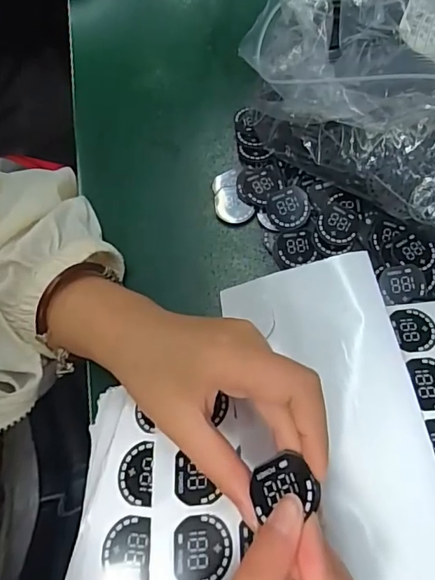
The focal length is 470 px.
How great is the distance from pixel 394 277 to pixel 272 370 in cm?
13.8

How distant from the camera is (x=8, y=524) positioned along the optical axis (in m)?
0.333

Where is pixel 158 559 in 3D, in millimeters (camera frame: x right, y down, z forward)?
(-26, 128, 267)

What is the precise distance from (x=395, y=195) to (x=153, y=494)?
0.229 m

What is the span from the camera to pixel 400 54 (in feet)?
0.792

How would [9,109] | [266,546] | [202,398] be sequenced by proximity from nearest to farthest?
[266,546]
[202,398]
[9,109]

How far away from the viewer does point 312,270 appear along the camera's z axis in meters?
0.293

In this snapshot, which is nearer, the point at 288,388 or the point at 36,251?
the point at 288,388

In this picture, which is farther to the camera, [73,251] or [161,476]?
[73,251]

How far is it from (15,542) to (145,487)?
0.117 metres

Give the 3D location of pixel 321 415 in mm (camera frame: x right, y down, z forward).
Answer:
(48, 54, 222)

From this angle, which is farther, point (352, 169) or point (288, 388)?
point (352, 169)

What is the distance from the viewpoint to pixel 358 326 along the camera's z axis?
275mm

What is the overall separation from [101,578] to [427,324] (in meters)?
0.220

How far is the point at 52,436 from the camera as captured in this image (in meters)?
0.378

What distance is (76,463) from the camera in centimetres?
39.6

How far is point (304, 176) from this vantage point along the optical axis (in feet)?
1.105

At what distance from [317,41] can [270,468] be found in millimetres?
274

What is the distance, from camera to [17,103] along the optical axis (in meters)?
0.579

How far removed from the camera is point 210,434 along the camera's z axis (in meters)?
0.241

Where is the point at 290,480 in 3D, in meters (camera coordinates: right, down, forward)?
(0.034, 0.082, 0.226)

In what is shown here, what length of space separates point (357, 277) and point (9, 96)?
0.496 m

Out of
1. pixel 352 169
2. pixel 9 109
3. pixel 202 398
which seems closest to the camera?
pixel 202 398
